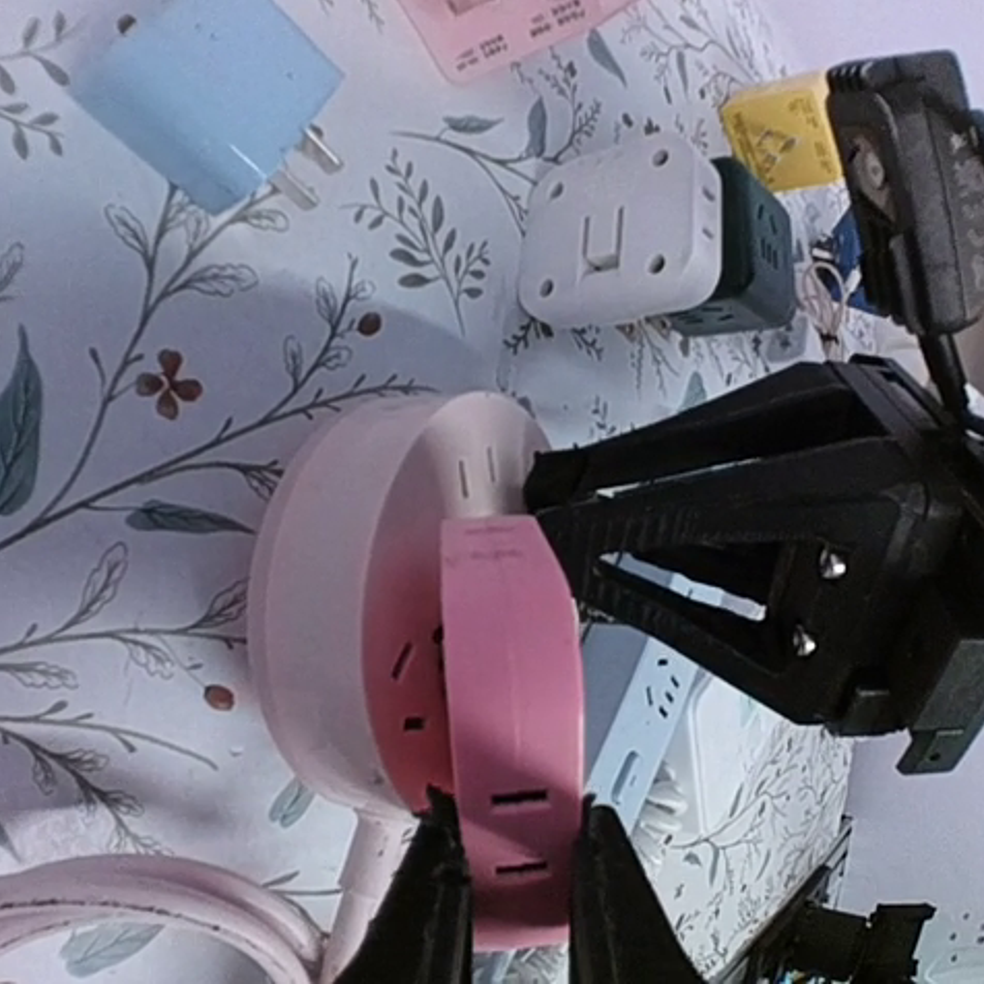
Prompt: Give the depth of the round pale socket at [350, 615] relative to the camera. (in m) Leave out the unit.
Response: 0.116

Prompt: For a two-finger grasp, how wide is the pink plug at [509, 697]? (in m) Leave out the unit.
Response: 0.016

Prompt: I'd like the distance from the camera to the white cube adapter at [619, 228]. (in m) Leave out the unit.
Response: 0.197

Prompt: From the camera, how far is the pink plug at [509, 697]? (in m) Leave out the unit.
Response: 0.079

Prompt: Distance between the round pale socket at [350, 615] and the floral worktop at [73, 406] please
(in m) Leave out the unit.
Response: 0.069

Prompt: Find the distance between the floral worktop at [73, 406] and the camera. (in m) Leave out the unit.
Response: 0.118

